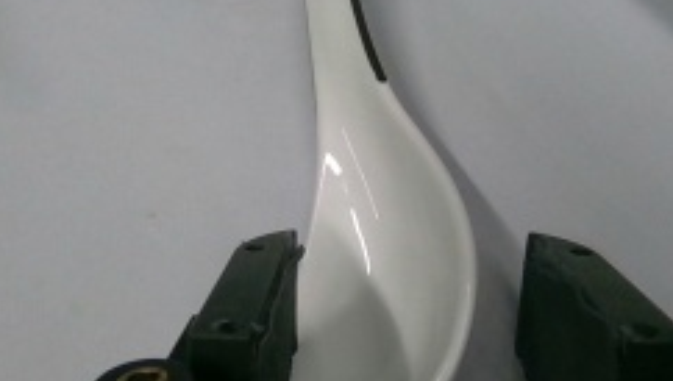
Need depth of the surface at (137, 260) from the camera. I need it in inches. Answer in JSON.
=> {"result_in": 5.1}
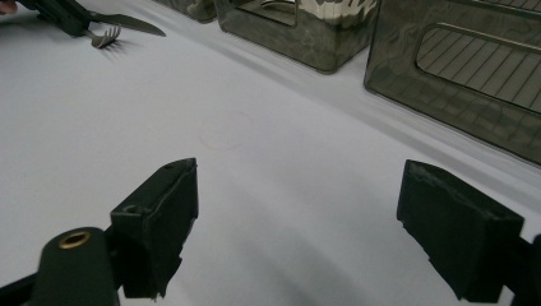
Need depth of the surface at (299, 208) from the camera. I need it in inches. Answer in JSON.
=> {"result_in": 6.1}
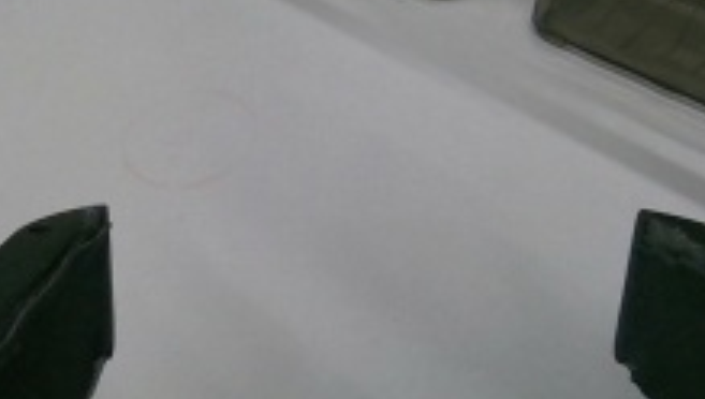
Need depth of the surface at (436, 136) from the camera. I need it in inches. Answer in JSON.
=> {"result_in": 7.6}
